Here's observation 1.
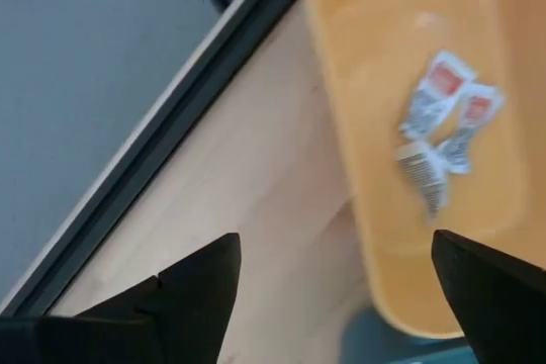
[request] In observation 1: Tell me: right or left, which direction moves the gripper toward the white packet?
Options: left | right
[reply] right
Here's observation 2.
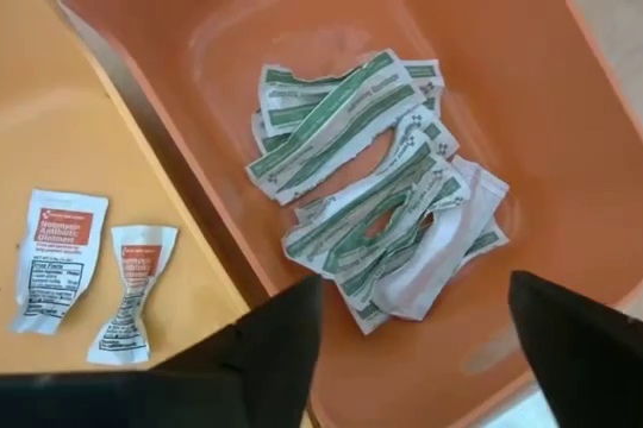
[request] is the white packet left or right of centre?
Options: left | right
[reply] left
